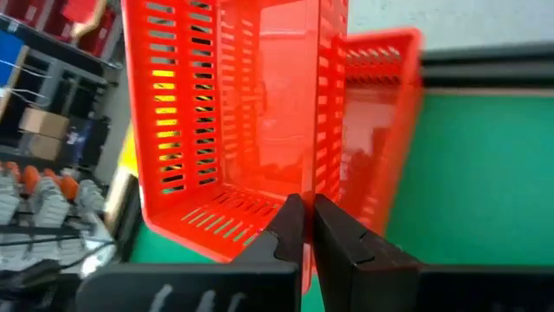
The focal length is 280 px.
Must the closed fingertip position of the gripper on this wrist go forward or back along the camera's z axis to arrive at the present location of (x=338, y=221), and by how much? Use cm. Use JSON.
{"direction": "back", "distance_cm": 2.9}

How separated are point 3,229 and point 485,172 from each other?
2.483 metres

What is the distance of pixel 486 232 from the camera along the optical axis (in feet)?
0.486

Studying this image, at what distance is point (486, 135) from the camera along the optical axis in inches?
6.21

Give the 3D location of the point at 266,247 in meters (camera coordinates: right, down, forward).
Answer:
(-0.003, 0.020, 0.064)

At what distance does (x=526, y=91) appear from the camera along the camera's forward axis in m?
0.150

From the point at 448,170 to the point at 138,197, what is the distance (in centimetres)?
40.5

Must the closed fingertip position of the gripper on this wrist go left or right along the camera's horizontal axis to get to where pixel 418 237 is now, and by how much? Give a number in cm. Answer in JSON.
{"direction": "right", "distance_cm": 7.4}

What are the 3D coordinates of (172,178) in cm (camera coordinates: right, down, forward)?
(-6.9, 1.3, 18.3)

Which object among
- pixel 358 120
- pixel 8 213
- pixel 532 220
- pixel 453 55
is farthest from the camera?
pixel 8 213

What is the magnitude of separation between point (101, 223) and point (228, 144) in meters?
0.410

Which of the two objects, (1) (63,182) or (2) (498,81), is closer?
(2) (498,81)

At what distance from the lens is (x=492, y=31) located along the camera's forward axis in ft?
0.515

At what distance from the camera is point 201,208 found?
0.178m

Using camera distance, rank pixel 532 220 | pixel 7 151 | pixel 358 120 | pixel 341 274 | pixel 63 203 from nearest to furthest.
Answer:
1. pixel 341 274
2. pixel 532 220
3. pixel 358 120
4. pixel 63 203
5. pixel 7 151

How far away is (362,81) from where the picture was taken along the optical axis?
202mm

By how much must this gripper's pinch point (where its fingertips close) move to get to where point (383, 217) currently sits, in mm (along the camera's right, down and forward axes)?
(55, 19, 65)

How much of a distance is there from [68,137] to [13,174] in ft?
2.395

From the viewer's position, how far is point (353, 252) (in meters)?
0.062

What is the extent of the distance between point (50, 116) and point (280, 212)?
369.9 centimetres

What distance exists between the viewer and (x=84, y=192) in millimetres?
2387

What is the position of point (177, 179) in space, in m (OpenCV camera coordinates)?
(-0.065, 0.014, 0.182)

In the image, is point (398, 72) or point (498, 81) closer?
point (498, 81)

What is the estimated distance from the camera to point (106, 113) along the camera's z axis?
3296mm

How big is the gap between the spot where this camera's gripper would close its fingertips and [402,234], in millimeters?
99

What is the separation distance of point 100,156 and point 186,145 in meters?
3.461
